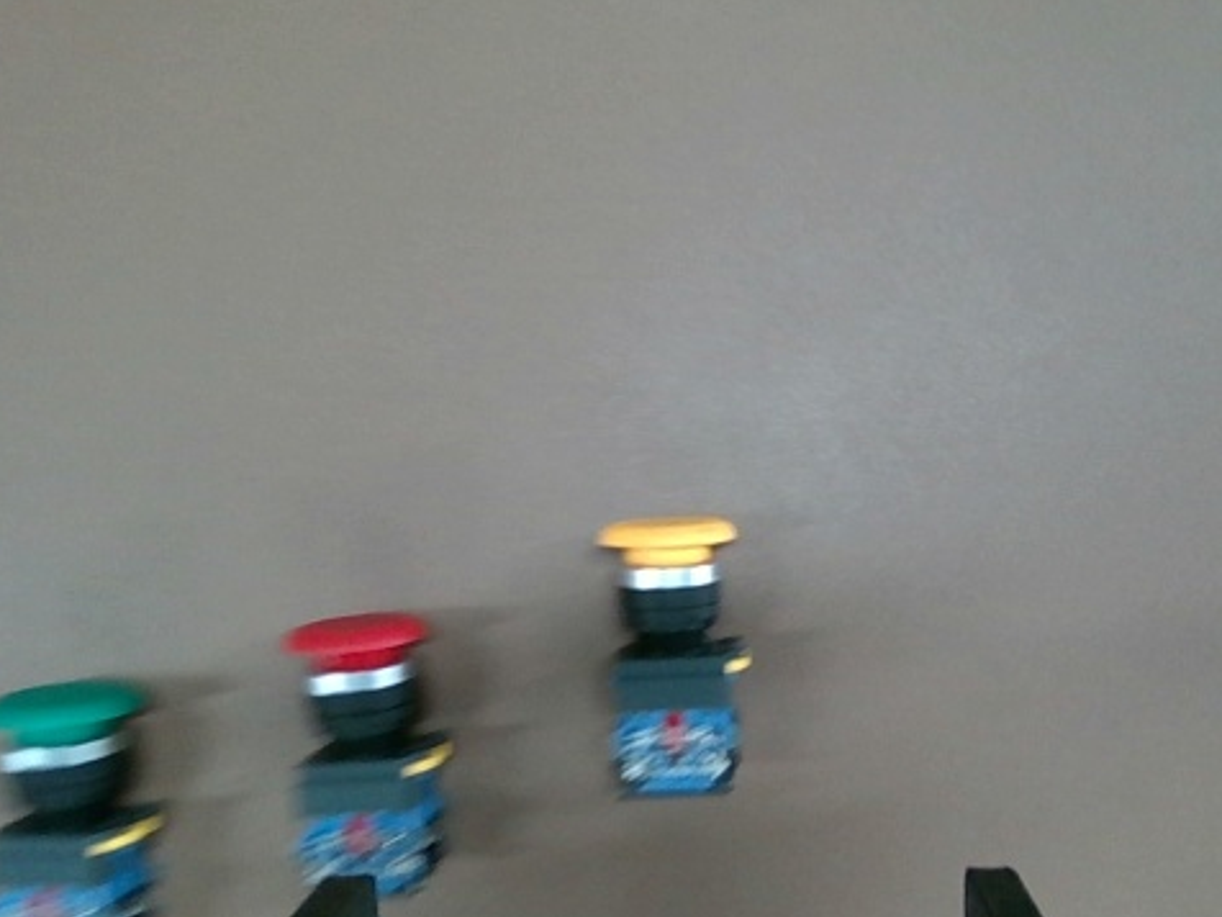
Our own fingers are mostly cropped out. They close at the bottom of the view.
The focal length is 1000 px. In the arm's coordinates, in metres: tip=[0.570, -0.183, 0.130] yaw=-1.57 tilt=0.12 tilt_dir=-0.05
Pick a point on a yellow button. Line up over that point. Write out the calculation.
Yellow button: at (673, 669)
Spot straight below the gripper: (694, 735)
Error right in the picture: about -0.006 m
Error up in the picture: about 0.020 m
Picture right, in the arm's axes = (cos(yaw), sin(yaw)) = (cos(-1.57), sin(-1.57)) = (0.001, -1.000)
Picture up, in the arm's axes = (-sin(yaw), cos(yaw)) = (1.000, 0.001)
Move = error right * picture right + error up * picture up = -0.006 * (0.001, -1.000) + 0.020 * (1.000, 0.001) = (0.020, 0.006) m
New position = tip + move = (0.570, -0.183) + (0.020, 0.006) = (0.590, -0.177) m
Distance to move = sqrt(0.020^2 + 0.006^2) = 0.021 m
Lined up before moving (within 0.02 m)? 0.021 >= 0.02, so no
